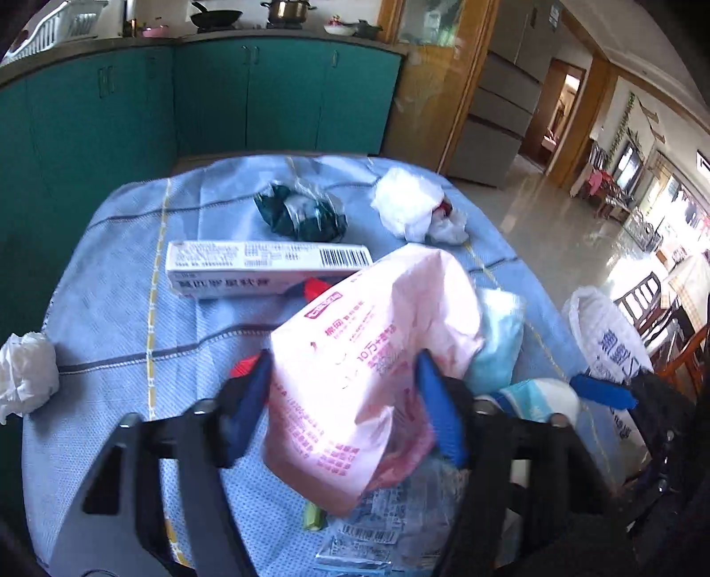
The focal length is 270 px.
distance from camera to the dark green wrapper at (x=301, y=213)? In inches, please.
8.0

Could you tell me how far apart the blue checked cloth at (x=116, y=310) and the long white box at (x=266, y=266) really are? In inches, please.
5.2

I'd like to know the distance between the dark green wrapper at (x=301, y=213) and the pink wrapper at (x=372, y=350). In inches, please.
5.6

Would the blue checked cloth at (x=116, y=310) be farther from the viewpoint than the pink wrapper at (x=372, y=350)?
yes

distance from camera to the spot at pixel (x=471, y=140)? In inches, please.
57.8

